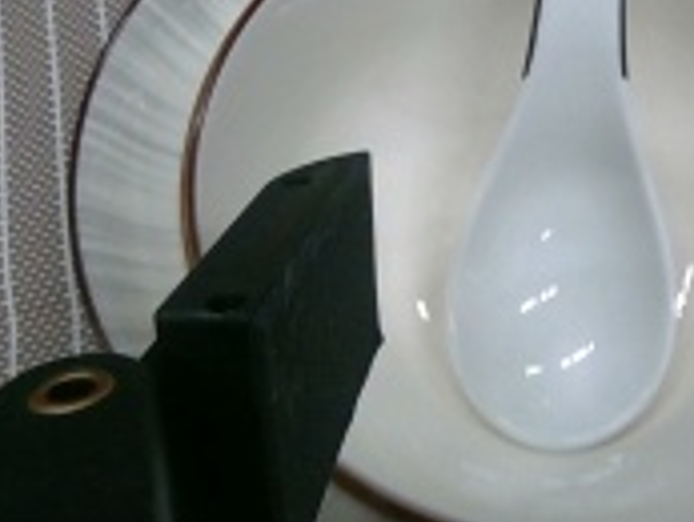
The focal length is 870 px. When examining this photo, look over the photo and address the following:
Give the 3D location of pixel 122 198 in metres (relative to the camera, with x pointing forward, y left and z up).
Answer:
(0.190, 0.044, 0.013)

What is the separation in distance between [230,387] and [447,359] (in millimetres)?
103

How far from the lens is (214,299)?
78 mm

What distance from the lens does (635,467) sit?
0.16m

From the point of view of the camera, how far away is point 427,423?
0.553 feet

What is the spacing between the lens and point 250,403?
0.253 ft

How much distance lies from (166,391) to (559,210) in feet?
0.33

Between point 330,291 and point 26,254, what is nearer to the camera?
point 330,291

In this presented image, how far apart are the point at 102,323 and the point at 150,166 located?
0.04 metres

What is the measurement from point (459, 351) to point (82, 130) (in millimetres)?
87

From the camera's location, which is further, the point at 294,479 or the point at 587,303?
the point at 587,303

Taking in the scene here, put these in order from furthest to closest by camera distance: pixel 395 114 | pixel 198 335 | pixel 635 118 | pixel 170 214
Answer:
pixel 170 214
pixel 395 114
pixel 635 118
pixel 198 335

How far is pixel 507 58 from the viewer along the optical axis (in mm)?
169

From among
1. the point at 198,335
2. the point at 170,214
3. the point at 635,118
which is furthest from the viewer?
the point at 170,214

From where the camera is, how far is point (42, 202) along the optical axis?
22.1cm

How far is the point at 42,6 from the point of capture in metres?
0.25

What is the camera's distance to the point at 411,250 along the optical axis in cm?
18.1

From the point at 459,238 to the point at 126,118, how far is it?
7.5 centimetres

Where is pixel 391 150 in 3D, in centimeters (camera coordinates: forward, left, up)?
(17.8, -0.9, 2.2)

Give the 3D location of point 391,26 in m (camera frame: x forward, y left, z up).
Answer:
(0.167, -0.009, 0.045)

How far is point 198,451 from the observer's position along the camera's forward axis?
8.0cm

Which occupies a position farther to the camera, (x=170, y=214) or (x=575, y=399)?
(x=170, y=214)

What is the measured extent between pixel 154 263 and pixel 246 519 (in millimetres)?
112
